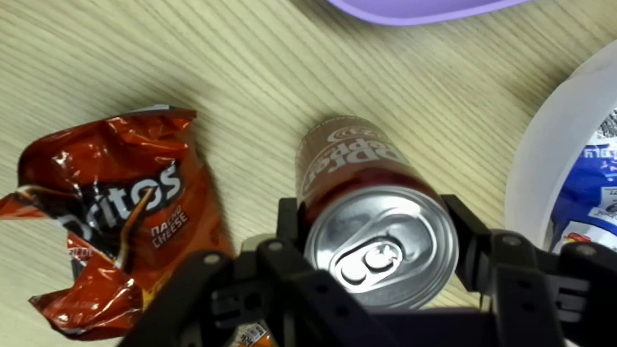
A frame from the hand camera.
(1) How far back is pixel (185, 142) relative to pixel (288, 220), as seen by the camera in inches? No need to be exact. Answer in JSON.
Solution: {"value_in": 2}
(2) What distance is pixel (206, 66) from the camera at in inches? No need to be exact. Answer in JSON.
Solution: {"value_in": 9}
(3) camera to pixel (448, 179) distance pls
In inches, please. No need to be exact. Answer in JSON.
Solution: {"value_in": 10}
